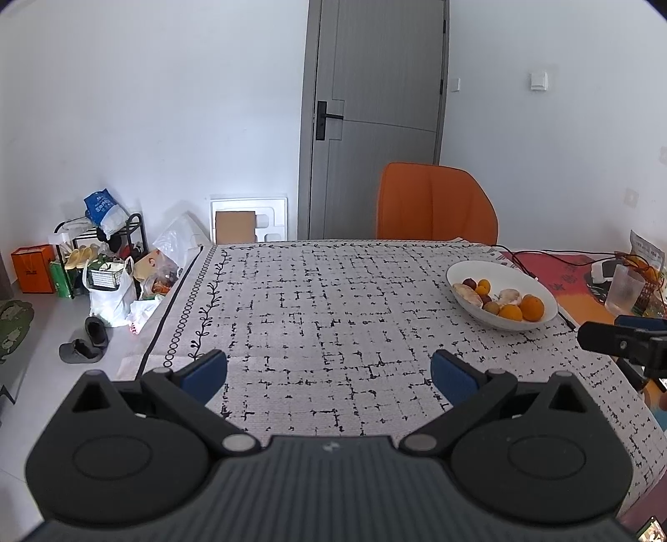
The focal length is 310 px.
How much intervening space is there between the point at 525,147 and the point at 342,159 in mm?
1035

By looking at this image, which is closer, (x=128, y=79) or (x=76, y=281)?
(x=128, y=79)

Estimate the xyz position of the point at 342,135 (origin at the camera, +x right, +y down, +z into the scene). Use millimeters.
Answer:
(69, -831, 1672)

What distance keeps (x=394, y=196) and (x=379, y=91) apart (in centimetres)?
111.2

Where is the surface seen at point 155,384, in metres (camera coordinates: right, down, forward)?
(-0.052, 0.031, 0.077)

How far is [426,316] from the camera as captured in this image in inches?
17.22

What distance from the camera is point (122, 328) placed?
1419 mm

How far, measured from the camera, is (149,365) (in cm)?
30.5

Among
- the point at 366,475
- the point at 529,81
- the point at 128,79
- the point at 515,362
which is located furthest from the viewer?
the point at 128,79

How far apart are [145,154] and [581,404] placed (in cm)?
202.8

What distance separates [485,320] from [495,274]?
164 millimetres

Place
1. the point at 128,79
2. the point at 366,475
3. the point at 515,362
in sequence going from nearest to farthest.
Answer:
the point at 366,475 < the point at 515,362 < the point at 128,79

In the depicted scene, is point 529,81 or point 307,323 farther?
point 529,81

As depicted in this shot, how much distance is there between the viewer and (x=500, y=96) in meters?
1.141

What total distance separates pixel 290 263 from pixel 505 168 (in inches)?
47.65

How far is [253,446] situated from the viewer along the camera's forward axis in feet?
0.189

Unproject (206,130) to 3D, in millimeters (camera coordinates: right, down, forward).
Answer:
(-710, -848, 1533)

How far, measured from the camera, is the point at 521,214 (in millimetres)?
1161

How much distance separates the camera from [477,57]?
122.3 centimetres

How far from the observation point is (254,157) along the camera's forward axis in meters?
1.659

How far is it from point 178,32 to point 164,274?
4.753 ft

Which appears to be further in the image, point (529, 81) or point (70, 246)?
point (70, 246)

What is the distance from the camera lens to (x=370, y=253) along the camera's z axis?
2.078 ft
